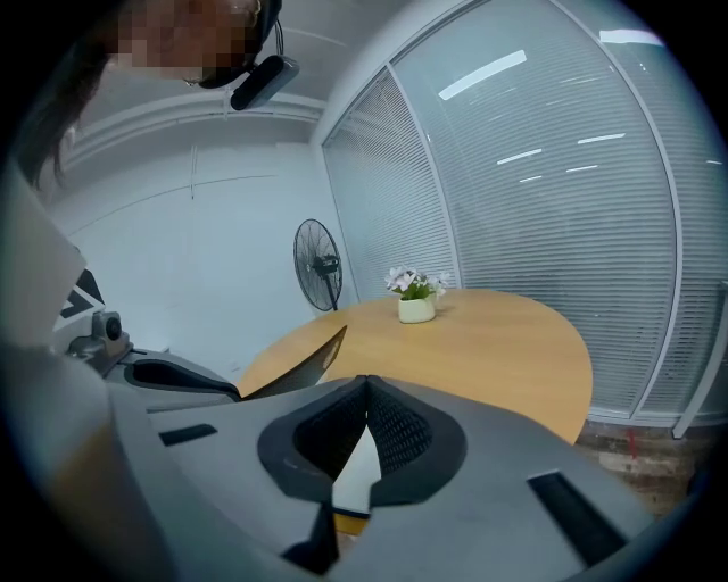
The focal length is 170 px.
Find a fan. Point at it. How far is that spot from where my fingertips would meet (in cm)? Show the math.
Where the fingertips would meet: at (355, 372), depth ~ 10.7 cm
Fan: at (316, 257), depth ~ 141.2 cm
Forward = object depth - fingertip depth = 141.2 - 10.7 = 130.5 cm
Right of the fingertips ~ -41.5 cm
Down from the fingertips ~ -34.3 cm
Total distance = sqrt(forward**2 + right**2 + down**2) = sqrt(130.5**2 + (-41.5)**2 + (-34.3)**2) = 141.2 cm
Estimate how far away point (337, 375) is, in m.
0.354
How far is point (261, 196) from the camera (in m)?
1.435
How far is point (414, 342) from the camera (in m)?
0.422
